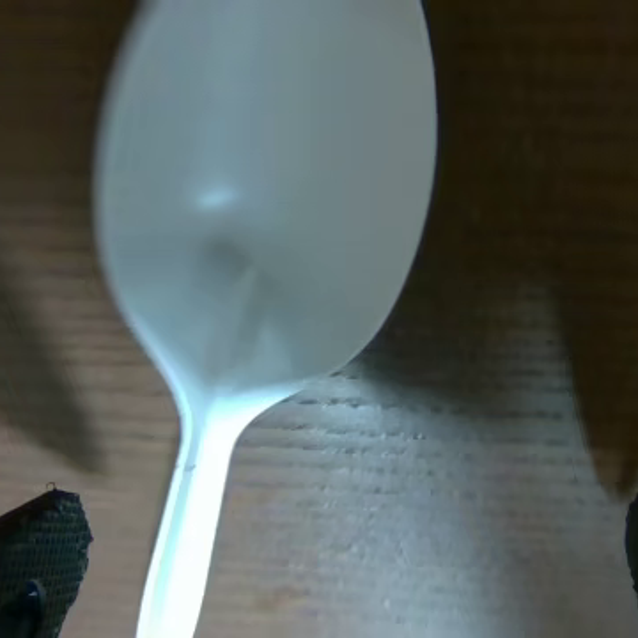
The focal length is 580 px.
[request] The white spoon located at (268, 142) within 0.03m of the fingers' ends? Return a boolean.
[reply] False
